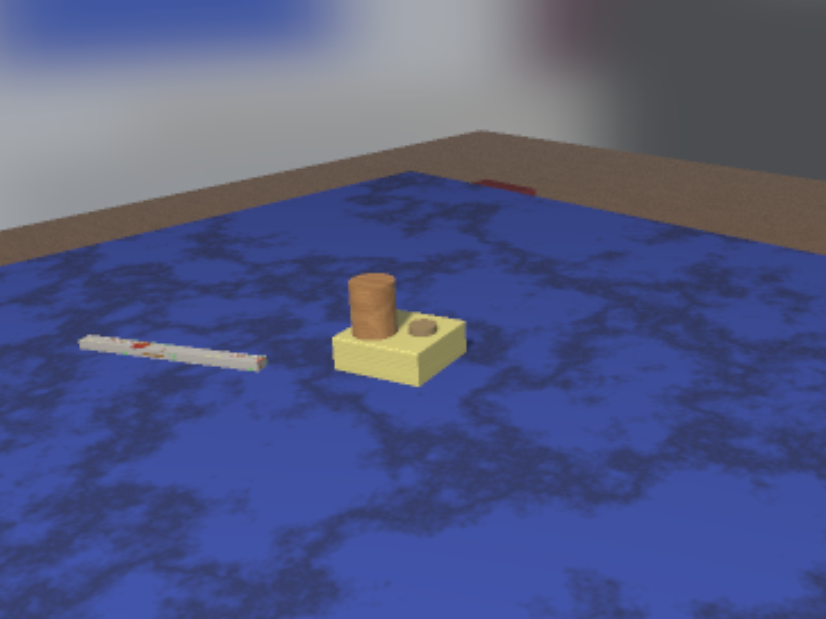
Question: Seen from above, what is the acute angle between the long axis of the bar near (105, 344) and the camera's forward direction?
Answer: ~65°

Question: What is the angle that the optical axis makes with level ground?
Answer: ~21°

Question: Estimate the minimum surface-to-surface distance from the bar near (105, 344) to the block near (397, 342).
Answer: ~6.2 centimetres

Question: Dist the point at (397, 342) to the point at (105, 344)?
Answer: ~28.2 centimetres

